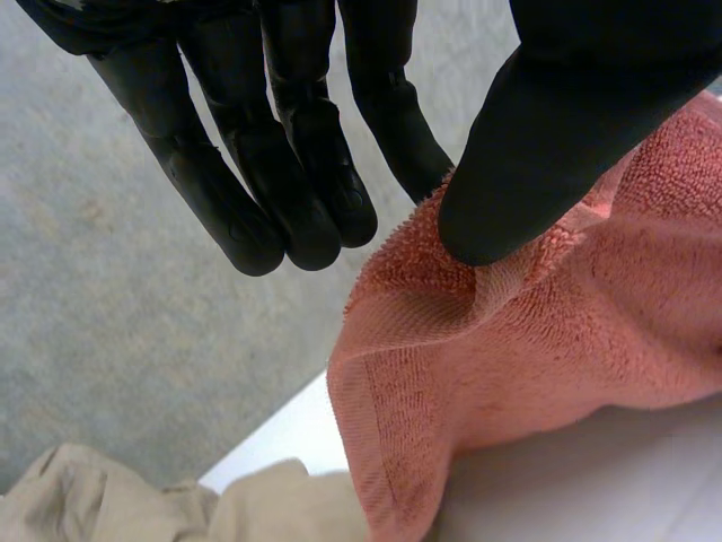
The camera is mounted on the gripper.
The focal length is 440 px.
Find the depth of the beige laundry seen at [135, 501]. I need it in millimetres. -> Around 406 mm.
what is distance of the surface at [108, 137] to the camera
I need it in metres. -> Around 0.596 m.
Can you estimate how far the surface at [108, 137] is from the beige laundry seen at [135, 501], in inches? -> Around 18.1 in.
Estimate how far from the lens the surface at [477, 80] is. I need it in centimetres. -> Around 79.6 cm.
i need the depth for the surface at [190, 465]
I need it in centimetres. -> Around 69.2 cm.
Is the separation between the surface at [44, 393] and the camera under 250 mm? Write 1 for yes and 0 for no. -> 0
